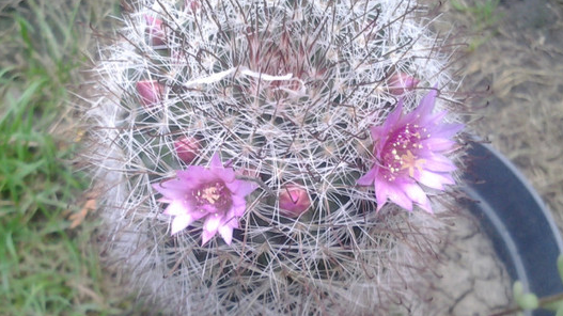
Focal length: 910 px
Prompt: Distance from camera: which is greater, the pink cactus flower at (411, 156) or the black plastic pot at (520, 261)?
Response: the black plastic pot

Prompt: need width of the pink cactus flower at (411, 156)
Report lengths in inches.
Response: approx. 0.8 inches

Prompt: Guess the length of the pink cactus flower at (411, 156). Report lengths in inches.
Response: approx. 1.1 inches

